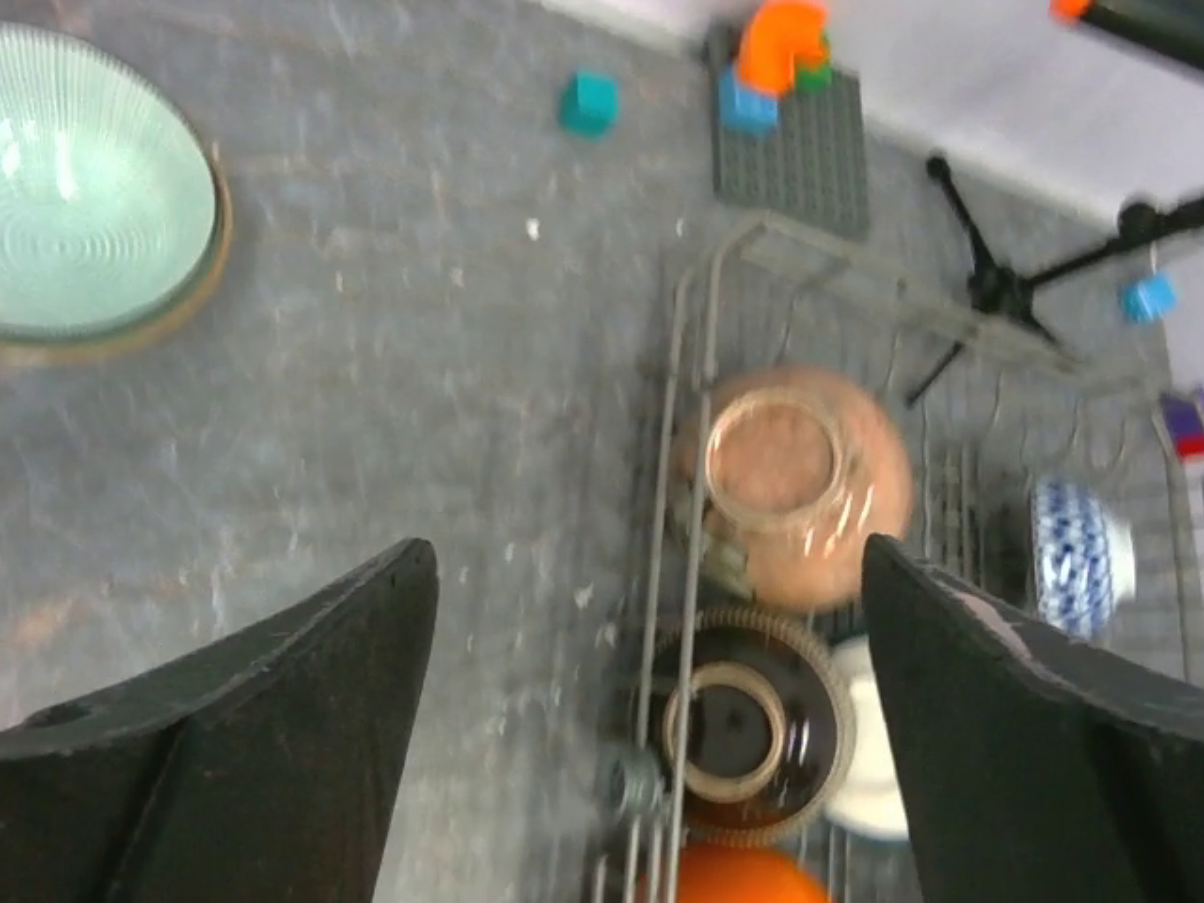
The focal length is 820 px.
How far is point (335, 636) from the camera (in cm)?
10.2
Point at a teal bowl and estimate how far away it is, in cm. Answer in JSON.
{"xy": [42, 217], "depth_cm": 29.2}
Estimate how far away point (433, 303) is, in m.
0.41
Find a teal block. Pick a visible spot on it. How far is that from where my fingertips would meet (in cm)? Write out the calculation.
Where the fingertips would meet: at (645, 556), depth ~ 14.9 cm
Teal block: at (591, 102), depth ~ 45.7 cm
Ahead = object depth - fingertip depth = 45.7 - 14.9 = 30.8 cm
Right of the fingertips ~ -3.5 cm
Down from the fingertips ~ -21.7 cm
Straight-line distance = sqrt(ahead**2 + right**2 + down**2) = sqrt(30.8**2 + (-3.5)**2 + (-21.7)**2) = 37.8 cm
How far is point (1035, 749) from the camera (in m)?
0.08
